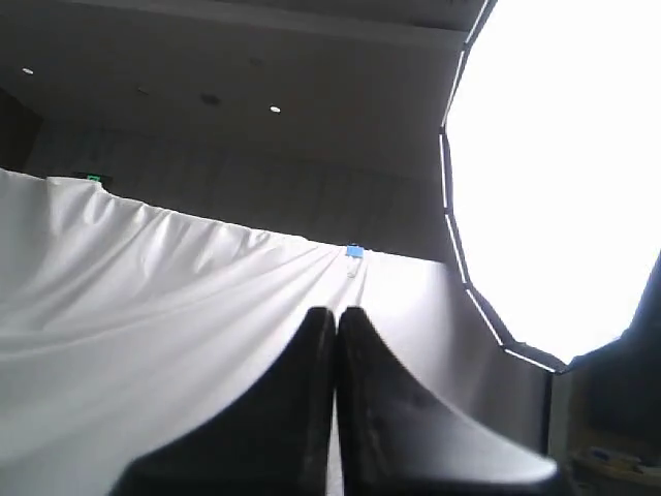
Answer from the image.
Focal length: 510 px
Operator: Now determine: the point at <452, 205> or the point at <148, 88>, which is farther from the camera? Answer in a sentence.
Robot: Of the point at <452, 205> and the point at <148, 88>, the one with the larger depth is the point at <148, 88>.
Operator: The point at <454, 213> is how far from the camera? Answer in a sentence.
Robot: Measured from the camera, the point at <454, 213> is 4.7ft away.
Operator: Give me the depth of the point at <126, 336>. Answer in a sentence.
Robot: Looking through the camera, the point at <126, 336> is about 4.6ft away.
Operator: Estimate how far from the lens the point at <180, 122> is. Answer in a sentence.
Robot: The z-distance from the camera to the point at <180, 122> is 15.4ft.
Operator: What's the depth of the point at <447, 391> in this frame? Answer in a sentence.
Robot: The point at <447, 391> sits 4.5ft from the camera.
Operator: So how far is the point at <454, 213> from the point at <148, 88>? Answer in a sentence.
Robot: Taking depth into account, the point at <454, 213> and the point at <148, 88> are 11.6ft apart.
